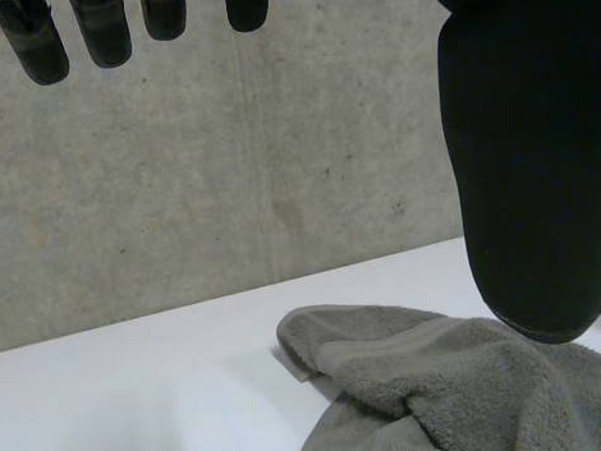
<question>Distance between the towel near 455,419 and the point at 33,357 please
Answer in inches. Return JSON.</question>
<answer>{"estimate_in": 20.2}</answer>
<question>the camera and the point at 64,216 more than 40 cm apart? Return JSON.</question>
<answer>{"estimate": true}</answer>
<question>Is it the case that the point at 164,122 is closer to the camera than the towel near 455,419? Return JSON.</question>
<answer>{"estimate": false}</answer>
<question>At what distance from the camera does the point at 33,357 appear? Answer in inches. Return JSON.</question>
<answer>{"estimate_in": 24.2}</answer>
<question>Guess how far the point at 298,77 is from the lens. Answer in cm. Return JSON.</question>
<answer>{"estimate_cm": 69.2}</answer>
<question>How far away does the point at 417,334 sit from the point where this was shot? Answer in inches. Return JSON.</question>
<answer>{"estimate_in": 18.8}</answer>
